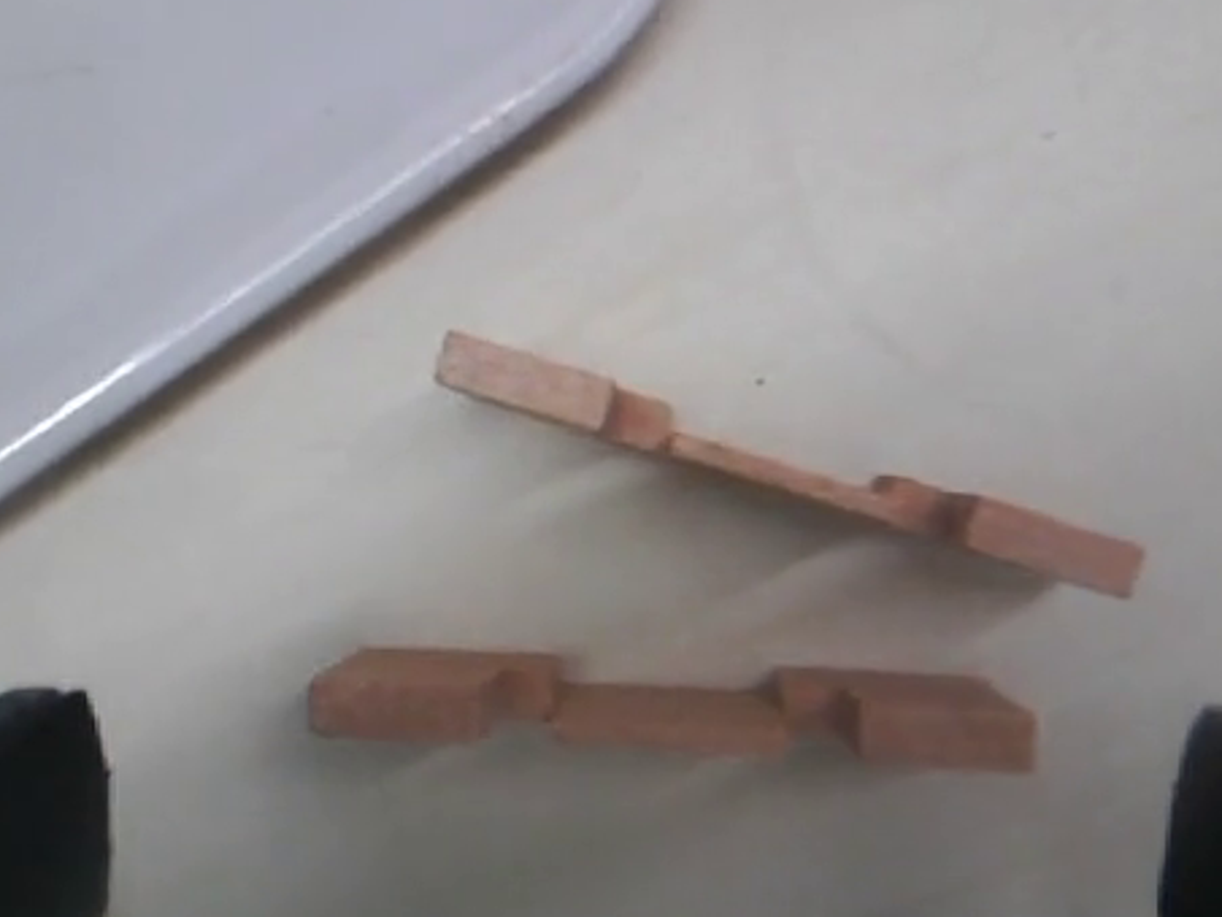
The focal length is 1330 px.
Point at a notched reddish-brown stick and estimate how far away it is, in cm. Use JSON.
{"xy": [571, 398], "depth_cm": 13.6}
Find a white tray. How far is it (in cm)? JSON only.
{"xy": [85, 136], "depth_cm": 15.7}
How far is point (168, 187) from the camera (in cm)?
15.7
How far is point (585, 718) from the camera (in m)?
0.15
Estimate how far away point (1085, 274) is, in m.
0.16
